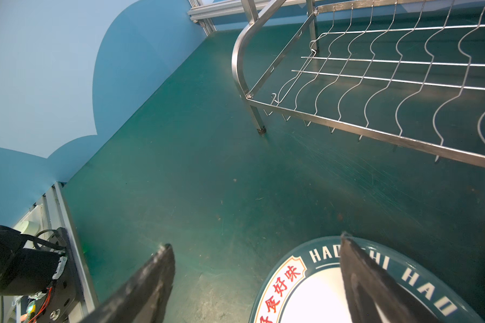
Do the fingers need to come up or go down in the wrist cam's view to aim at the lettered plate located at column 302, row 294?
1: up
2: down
2

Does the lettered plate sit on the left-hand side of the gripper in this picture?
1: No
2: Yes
1

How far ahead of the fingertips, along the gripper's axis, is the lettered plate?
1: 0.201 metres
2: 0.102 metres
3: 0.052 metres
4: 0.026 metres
3

